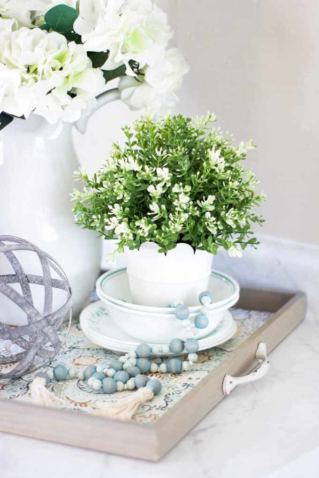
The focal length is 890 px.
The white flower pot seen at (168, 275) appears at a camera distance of 987 mm.
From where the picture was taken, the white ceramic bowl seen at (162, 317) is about 972 mm away.
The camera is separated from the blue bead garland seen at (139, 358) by 991 mm.
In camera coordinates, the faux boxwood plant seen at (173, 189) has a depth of 936 mm.
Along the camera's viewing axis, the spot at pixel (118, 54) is 968 mm out.
